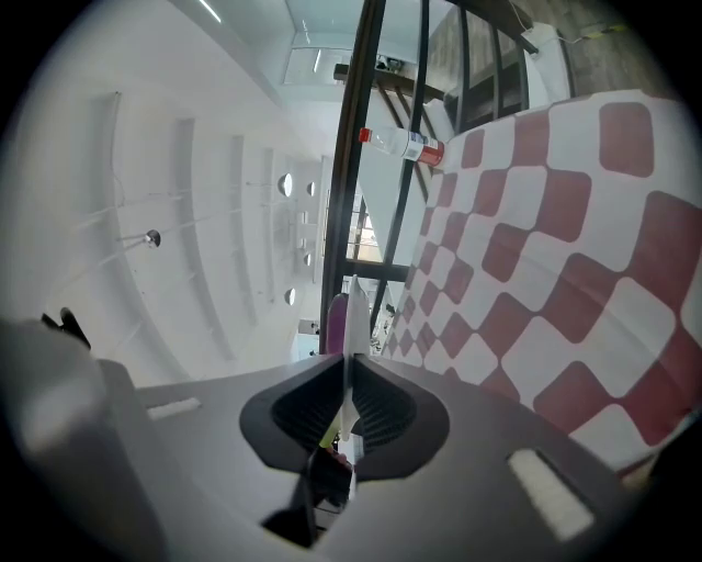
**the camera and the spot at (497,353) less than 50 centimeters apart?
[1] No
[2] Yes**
[2]

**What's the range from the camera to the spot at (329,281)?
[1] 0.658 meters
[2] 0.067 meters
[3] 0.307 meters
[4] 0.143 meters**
[1]

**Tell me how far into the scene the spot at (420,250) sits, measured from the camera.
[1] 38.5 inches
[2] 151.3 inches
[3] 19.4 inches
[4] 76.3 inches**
[3]

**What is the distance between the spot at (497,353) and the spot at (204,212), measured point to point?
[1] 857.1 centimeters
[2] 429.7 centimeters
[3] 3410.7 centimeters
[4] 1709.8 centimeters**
[2]

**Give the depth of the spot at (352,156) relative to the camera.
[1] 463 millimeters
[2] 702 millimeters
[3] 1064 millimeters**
[1]

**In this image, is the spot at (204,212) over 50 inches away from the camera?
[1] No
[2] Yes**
[2]

